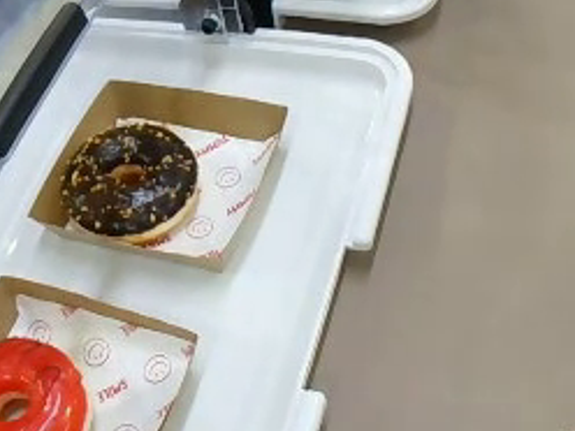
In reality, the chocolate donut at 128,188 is 8.9 centimetres wide.
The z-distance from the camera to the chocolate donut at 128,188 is 54.5 centimetres.
